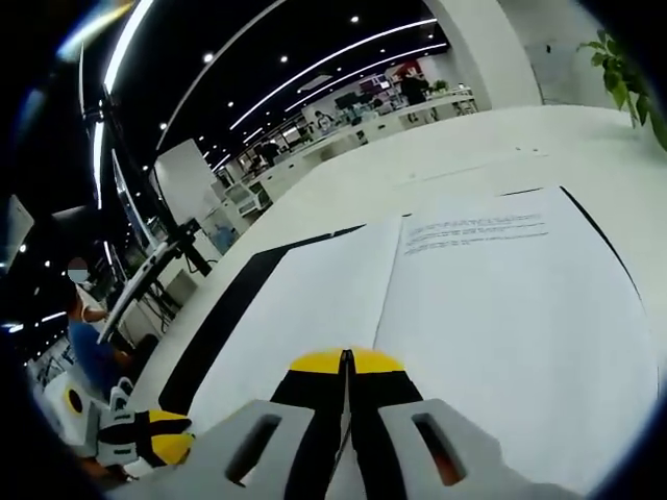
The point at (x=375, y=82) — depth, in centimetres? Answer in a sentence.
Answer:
The camera is separated from the point at (x=375, y=82) by 361.4 cm.
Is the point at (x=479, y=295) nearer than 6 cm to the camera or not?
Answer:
no
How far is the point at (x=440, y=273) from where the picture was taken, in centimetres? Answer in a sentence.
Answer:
The depth of the point at (x=440, y=273) is 14.4 cm.
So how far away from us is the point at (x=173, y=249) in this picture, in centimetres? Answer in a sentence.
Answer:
From the lens, the point at (x=173, y=249) is about 38.2 cm away.
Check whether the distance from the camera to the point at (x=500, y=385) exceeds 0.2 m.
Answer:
no
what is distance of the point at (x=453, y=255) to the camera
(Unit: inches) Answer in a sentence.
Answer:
The point at (x=453, y=255) sits 5.9 in from the camera.
